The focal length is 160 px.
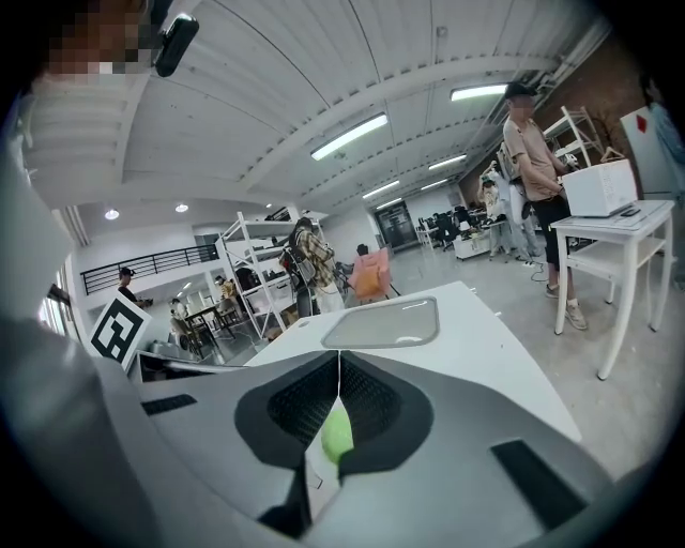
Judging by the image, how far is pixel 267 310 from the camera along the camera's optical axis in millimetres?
2151

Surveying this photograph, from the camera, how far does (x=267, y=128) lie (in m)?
1.644

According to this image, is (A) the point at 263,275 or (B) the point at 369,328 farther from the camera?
(A) the point at 263,275

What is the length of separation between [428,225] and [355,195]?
2.681 metres

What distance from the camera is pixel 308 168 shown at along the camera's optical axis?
10.052 feet

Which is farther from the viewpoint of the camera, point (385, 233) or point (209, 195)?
point (385, 233)

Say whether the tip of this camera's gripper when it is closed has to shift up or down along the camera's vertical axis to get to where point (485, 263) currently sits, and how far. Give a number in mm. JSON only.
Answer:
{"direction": "up", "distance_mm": 177}

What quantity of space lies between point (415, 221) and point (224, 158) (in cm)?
551.0

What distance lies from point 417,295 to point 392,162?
179.85 inches

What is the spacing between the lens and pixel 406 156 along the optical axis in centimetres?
367.5

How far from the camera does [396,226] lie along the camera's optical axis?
5.279 metres

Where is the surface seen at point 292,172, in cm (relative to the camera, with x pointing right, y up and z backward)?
(-99.6, 203.3, -299.3)

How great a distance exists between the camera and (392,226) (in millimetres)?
5317

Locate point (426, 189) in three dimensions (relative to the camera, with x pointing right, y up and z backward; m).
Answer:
(2.972, 2.798, -4.886)

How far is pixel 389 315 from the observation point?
1.778ft

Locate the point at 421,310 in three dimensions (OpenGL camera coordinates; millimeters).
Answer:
(257, -129, -477)

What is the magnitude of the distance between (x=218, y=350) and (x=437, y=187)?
24.315 feet

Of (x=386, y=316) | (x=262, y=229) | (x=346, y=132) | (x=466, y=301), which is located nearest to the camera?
(x=466, y=301)

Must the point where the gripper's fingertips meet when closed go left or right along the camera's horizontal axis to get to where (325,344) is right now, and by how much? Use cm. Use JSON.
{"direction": "left", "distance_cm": 4.2}

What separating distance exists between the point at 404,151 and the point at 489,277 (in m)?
3.413

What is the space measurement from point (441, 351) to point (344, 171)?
14.145 ft

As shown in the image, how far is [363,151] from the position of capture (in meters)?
3.032

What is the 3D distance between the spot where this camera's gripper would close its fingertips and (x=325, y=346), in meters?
0.431

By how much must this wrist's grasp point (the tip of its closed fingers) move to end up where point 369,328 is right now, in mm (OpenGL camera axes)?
(101, -133, -396)

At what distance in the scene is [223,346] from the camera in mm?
2471

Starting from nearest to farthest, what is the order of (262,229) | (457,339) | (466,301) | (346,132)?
(457,339), (466,301), (346,132), (262,229)
